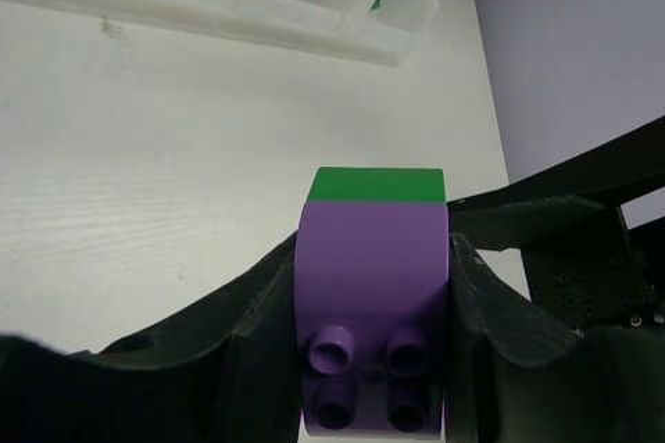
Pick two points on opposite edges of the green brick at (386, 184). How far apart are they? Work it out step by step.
Actual size ≈ 3.0 cm
Edge pixels: (313, 183), (445, 186)
Size in pixels = √((445 − 313)² + (186 − 183)²) = 132 px
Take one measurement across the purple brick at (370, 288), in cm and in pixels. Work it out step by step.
Actual size ≈ 5.2 cm
Edge pixels: (367, 435), (372, 203)
Size in pixels = √((372 − 367)² + (435 − 203)²) = 232 px
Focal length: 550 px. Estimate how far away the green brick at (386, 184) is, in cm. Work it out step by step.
Depth = focal length × actual size / size in pixels = 550 × 3.0 / 132 = 12.5 cm
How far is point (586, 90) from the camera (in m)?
0.831
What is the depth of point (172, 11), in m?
0.389
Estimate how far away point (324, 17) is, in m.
0.489
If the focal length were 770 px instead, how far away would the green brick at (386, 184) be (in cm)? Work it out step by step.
Depth = focal length × actual size / size in pixels = 770 × 3.0 / 132 = 17.5 cm
